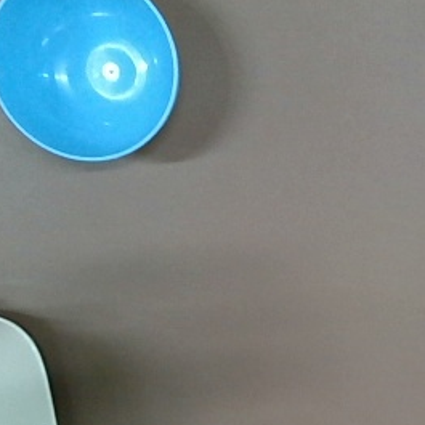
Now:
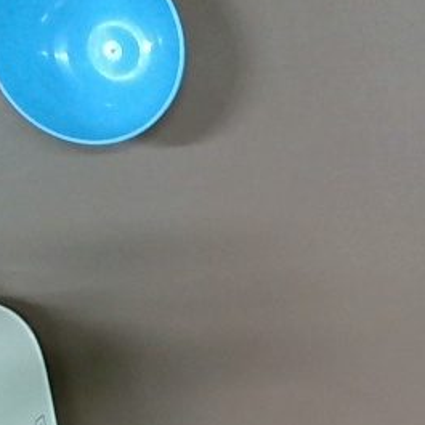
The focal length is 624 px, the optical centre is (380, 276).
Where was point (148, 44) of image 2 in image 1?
[144, 64]
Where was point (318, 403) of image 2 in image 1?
[314, 410]
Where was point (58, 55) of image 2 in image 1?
[58, 76]
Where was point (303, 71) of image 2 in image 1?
[294, 87]
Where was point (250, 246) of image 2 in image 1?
[246, 257]
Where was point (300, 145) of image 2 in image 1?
[292, 158]
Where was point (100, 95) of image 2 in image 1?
[98, 114]
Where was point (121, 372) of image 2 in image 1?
[121, 383]
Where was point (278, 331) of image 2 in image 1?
[273, 340]
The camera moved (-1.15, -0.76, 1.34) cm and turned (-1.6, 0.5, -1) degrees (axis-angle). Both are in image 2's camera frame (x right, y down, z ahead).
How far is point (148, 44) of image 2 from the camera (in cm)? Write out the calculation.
Match in image 1: (144, 64)
Lens distortion: small
With the camera's turn undone = (144, 64) rotated by (1.6, -0.5, 1) degrees = (139, 39)
Disparity in x = 139 − 148 = -9 px, too small to triangulate
Estimated depth ≈ 46.3 cm
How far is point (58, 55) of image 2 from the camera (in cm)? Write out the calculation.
Match in image 1: (58, 76)
Lens distortion: small
With the camera's turn undone = (58, 76) rotated by (1.6, -0.5, 1) degrees = (52, 50)
Disparity in x = 52 − 58 = -6 px, too small to triangulate
Estimated depth ≈ 45.9 cm
